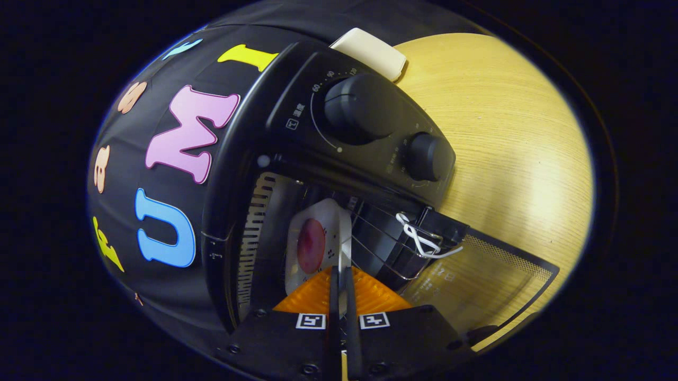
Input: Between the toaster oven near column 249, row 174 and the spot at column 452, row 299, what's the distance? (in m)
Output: Around 0.200 m, point to point.
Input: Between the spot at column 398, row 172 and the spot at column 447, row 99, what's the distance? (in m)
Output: Around 0.207 m, point to point.
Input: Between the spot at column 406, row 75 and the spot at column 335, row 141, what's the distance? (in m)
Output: Around 0.351 m, point to point.
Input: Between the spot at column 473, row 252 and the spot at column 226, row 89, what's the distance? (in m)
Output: Around 0.809 m, point to point.
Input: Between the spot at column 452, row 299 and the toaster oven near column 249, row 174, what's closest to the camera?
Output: The toaster oven near column 249, row 174, it seems.
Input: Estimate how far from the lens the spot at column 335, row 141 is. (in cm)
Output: It's about 7.2 cm away.
